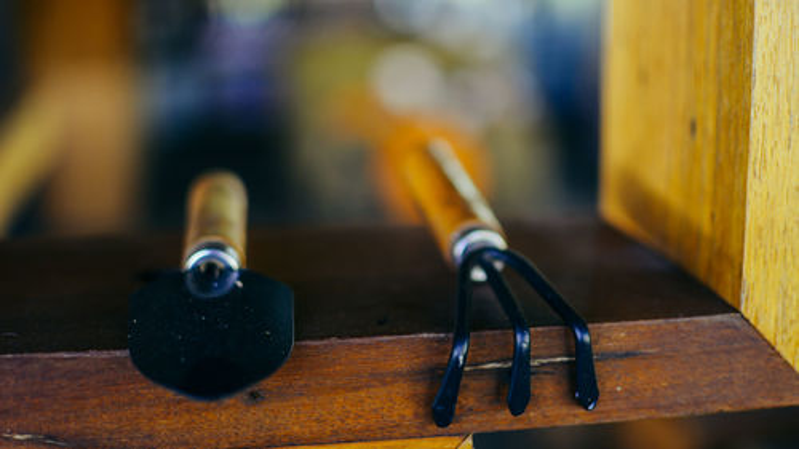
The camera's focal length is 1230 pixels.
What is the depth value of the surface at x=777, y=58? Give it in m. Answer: 0.388
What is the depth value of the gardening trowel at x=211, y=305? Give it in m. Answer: 0.380
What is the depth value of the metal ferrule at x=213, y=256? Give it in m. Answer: 0.399
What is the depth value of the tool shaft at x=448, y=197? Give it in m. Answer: 0.454
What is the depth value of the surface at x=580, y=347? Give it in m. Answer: 0.376
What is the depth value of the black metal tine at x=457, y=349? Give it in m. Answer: 0.373
